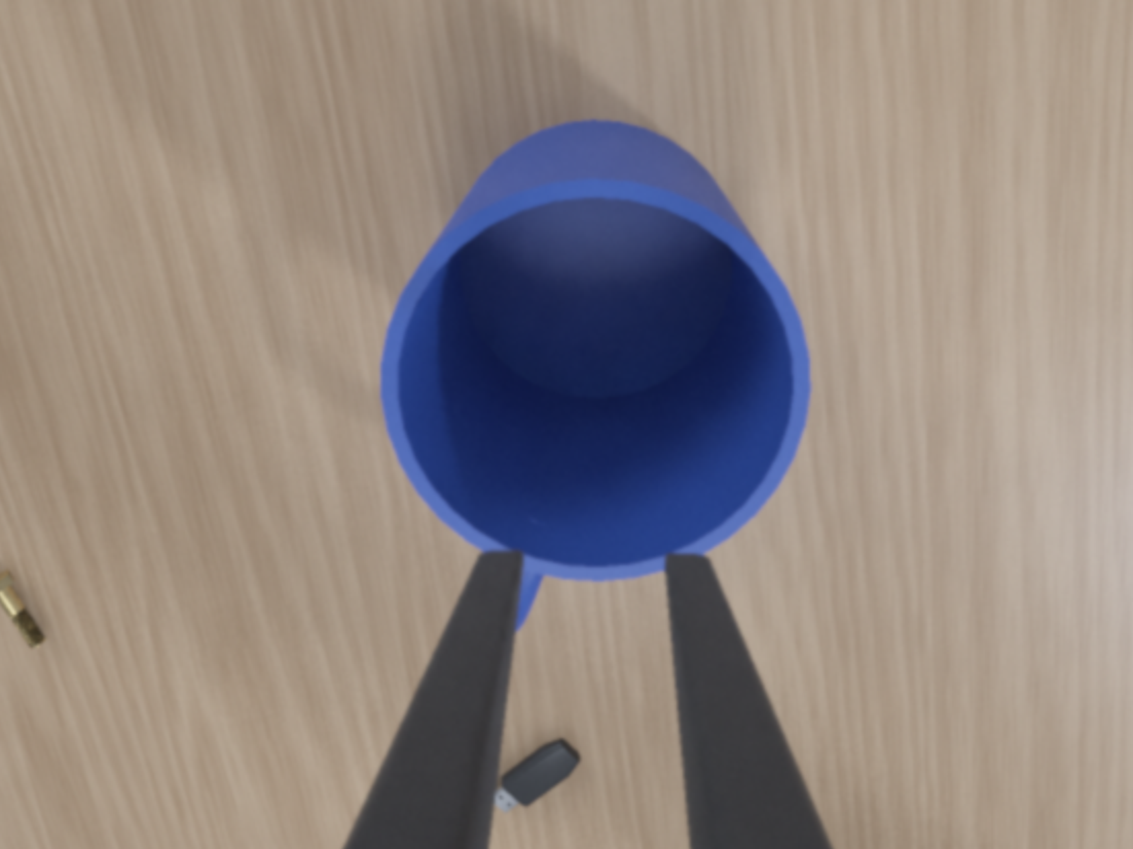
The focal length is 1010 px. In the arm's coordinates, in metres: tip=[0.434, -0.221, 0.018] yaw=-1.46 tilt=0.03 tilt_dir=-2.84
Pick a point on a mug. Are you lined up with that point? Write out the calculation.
Mug: pixel (595, 360)
Going straight down, the gripper lands at: (595, 326)
Error right in the picture ≈ 0.000 m
Error up in the picture ≈ -0.009 m
Picture right, in the arm's axes = (cos(yaw), sin(yaw)) = (cos(-1.46), sin(-1.46)) = (0.111, -0.994)
Picture up, in the arm's axes = (-sin(yaw), cos(yaw)) = (0.994, 0.111)
Move = error right · picture right + error up · picture up = 0.000 · (0.111, -0.994) + (-0.009) · (0.994, 0.111) = (-0.009, -0.001) m
Target = tip + move = (0.434, -0.221) + (-0.009, -0.001) = (0.425, -0.222) m
Length of the move = √((-0.009)² + (-0.001)²) = 0.009 m
Lined up (within 0.02 m)? 0.009 < 0.02, so yes
